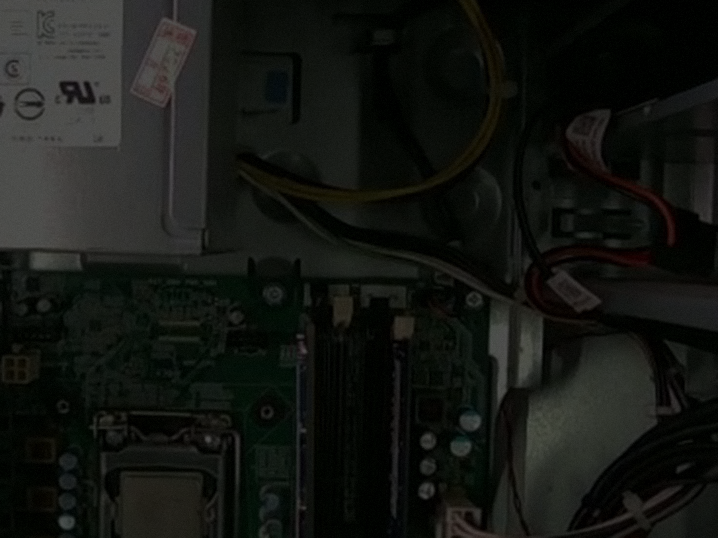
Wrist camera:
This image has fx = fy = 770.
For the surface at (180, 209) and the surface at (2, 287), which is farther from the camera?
surface at (2, 287)
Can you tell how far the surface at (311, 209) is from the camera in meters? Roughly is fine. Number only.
0.27
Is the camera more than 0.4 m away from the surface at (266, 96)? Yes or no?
No.
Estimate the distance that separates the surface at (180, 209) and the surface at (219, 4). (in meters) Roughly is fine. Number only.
0.04
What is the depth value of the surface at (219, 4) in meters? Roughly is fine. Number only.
0.15
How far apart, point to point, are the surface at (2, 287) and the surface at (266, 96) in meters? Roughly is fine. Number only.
0.12
